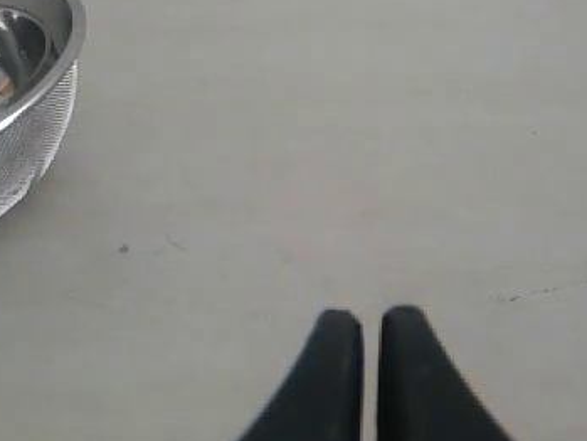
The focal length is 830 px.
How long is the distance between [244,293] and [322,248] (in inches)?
1.62

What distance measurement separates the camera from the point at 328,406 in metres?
0.090

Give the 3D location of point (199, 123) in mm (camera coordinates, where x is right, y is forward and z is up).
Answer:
(-53, 475, 55)

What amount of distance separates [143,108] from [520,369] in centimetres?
27.6

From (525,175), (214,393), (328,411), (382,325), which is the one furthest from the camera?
(525,175)

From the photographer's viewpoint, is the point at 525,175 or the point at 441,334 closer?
the point at 441,334

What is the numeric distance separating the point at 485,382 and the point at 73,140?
27.4 cm

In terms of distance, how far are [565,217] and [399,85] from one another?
0.144m

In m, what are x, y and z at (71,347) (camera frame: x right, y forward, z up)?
(-0.090, 0.361, -0.051)

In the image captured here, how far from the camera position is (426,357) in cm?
10.1

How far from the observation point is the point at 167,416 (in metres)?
0.328

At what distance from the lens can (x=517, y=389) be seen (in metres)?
0.312

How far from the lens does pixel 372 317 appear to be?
0.367 ft

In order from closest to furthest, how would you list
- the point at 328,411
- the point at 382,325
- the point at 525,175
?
the point at 328,411, the point at 382,325, the point at 525,175

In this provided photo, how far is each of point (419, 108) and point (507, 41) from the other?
0.091 m

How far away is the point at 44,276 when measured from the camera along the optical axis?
396mm

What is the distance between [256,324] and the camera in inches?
14.00

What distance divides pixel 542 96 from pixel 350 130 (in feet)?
0.363

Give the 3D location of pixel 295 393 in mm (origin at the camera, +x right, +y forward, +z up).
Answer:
(0, 93, -19)

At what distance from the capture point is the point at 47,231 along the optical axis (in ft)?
1.374

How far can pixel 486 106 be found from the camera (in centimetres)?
45.1

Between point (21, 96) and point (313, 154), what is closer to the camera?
point (21, 96)

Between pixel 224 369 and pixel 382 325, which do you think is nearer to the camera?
pixel 382 325
